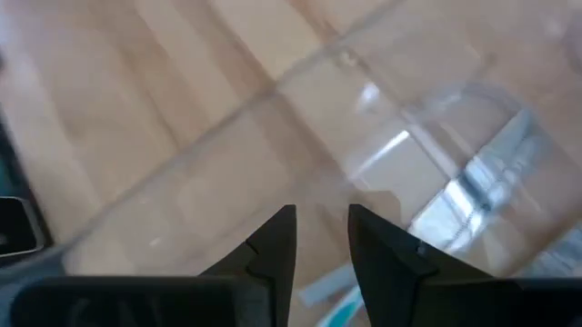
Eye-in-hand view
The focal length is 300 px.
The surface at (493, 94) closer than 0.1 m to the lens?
no
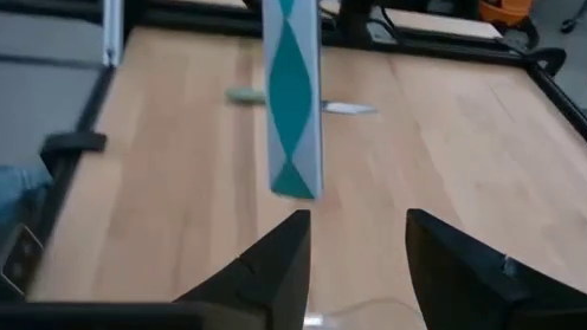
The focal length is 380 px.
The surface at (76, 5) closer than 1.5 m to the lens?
yes
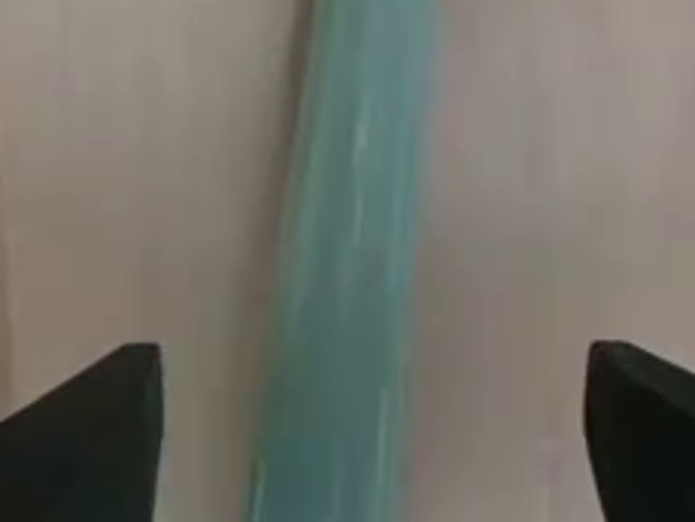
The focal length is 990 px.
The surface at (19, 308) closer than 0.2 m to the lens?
yes
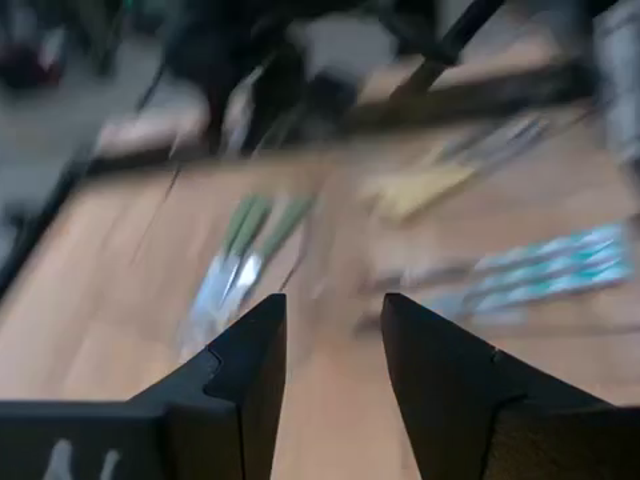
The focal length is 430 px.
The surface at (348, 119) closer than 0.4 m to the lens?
no
